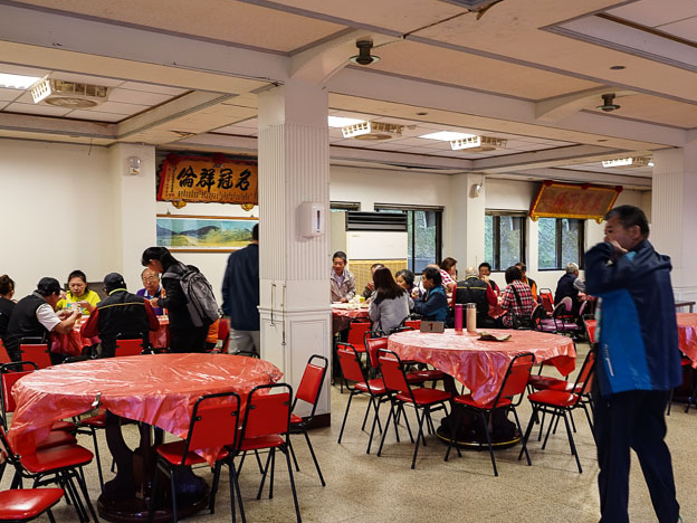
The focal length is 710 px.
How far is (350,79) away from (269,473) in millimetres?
3432

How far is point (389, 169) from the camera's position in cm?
1230

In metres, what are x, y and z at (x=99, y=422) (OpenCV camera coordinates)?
(-1.55, 1.01, 4.37)

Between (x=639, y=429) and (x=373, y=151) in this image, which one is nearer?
(x=639, y=429)

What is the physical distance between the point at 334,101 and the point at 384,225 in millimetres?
5595

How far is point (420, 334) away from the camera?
562 cm

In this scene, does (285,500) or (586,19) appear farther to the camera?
(586,19)

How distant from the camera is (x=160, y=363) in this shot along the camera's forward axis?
4370 mm

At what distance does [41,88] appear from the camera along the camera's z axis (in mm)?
6610

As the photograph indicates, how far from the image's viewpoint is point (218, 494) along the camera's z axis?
170 inches

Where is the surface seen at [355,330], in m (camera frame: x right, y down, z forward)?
(0.07, 0.71, 7.25)

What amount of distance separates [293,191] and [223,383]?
2.47 m

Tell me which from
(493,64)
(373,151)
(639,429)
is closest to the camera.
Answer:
(639,429)

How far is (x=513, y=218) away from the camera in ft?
48.1

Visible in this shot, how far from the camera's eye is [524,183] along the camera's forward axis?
14429 millimetres

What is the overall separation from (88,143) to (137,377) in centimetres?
585

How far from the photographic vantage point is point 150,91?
693 cm

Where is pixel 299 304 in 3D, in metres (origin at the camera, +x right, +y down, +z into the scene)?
(-0.41, 0.37, 5.90)

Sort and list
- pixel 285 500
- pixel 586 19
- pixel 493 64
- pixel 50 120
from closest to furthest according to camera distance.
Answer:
pixel 285 500 < pixel 586 19 < pixel 493 64 < pixel 50 120

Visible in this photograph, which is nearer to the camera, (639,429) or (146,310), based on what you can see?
(639,429)

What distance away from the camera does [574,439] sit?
218 inches

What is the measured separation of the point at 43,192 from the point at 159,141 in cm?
158

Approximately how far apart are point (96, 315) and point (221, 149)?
14.7 ft
